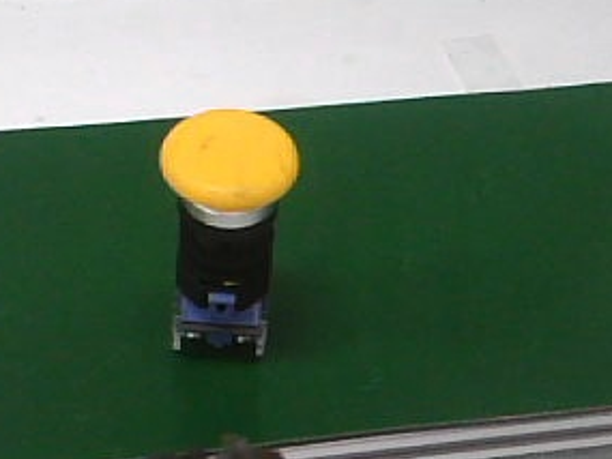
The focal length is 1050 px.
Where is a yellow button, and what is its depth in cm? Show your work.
Position in the image: (232, 161)
Endpoints: (162, 160), (297, 160)
Size in the image = 297 − 162 = 135 px
True size ≈ 3.6 cm
Depth = focal length × true size / size in the image = 1050 × 3.6 / 135 = 28.0 cm
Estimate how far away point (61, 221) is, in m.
0.370
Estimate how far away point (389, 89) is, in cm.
53.0
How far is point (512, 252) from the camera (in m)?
0.367
